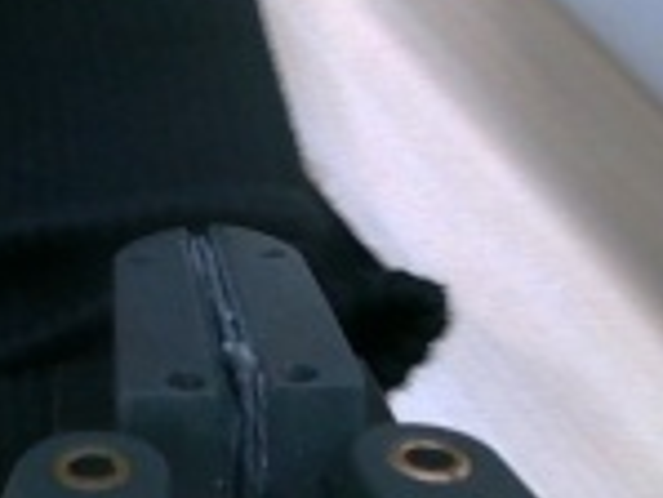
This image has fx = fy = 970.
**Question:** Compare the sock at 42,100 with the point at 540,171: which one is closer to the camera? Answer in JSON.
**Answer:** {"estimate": "sock at 42,100"}

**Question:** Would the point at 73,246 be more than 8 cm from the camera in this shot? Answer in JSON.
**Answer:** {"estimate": true}

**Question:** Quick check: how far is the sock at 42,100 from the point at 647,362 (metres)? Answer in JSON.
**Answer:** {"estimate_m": 0.108}

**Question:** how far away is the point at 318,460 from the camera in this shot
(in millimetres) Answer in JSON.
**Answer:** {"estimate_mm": 68}

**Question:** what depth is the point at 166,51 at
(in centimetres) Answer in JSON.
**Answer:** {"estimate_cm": 16.6}

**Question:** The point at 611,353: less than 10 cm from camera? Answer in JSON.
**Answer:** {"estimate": false}

